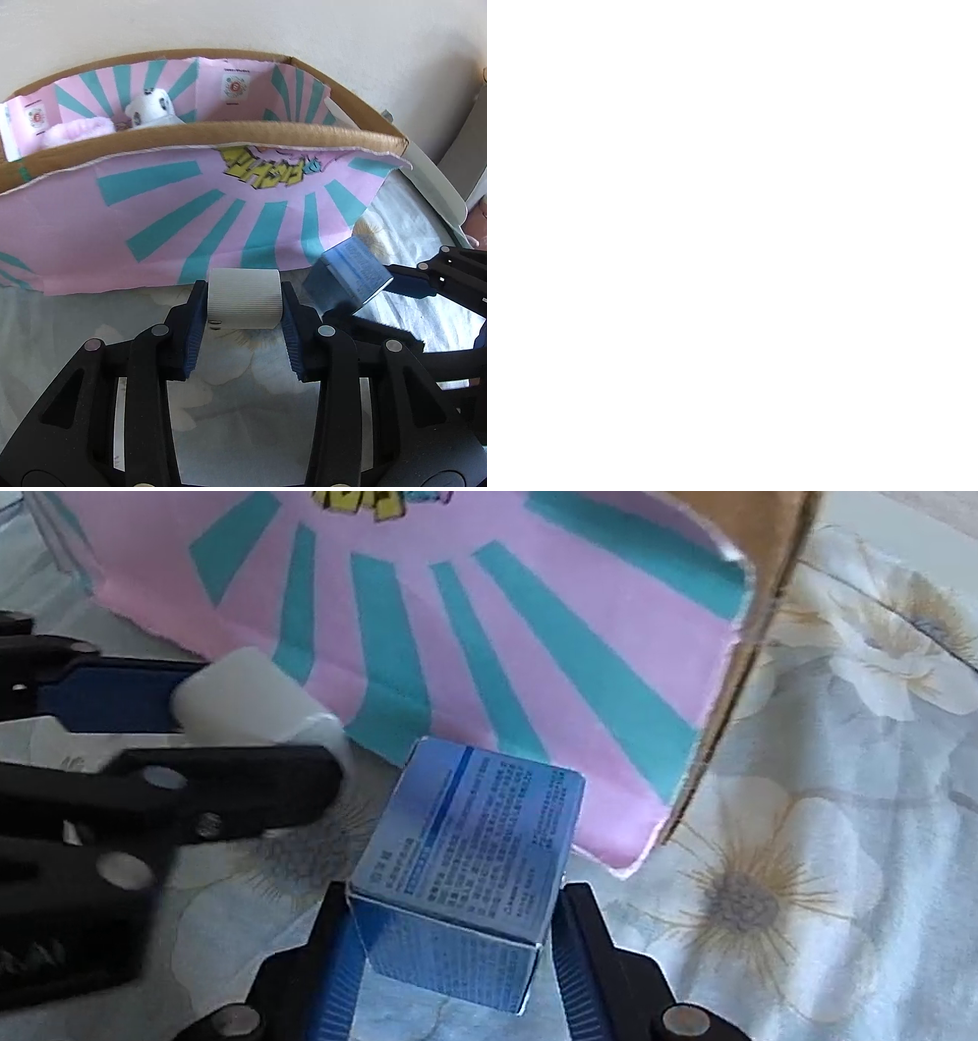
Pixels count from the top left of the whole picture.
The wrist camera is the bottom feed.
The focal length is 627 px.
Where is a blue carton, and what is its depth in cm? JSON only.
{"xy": [464, 883], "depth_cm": 10.5}
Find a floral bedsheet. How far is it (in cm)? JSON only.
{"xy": [861, 863], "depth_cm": 13.6}
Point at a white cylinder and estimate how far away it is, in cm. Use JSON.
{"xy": [250, 695], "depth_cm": 13.2}
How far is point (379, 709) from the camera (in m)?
0.16
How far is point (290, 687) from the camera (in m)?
0.13
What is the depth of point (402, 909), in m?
0.10
